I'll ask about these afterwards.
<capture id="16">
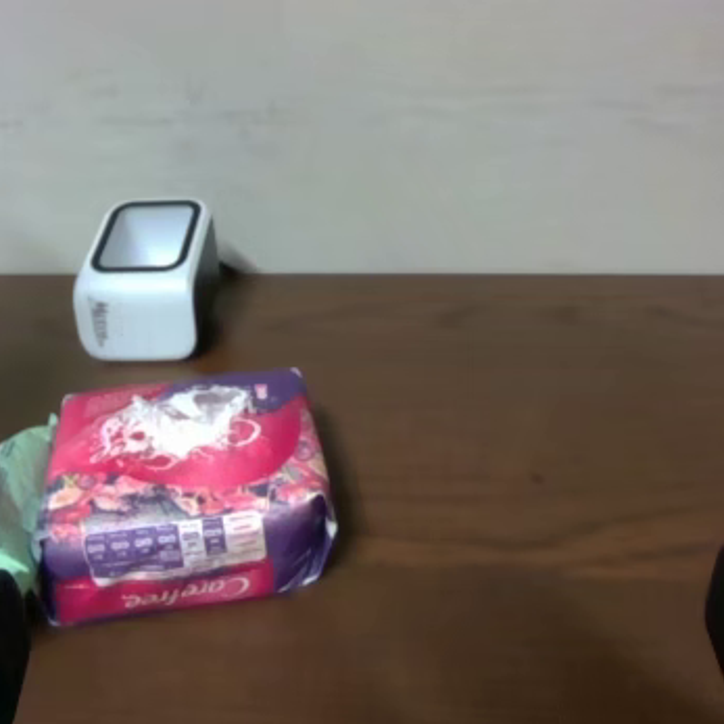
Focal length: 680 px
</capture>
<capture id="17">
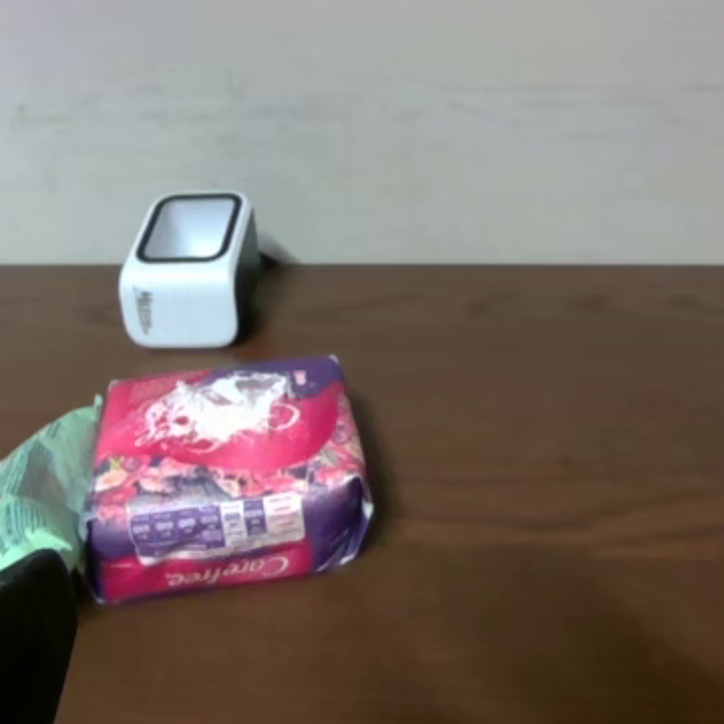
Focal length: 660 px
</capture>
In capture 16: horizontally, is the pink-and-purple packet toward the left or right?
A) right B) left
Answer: B) left
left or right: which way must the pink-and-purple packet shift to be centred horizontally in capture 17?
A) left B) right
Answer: B) right
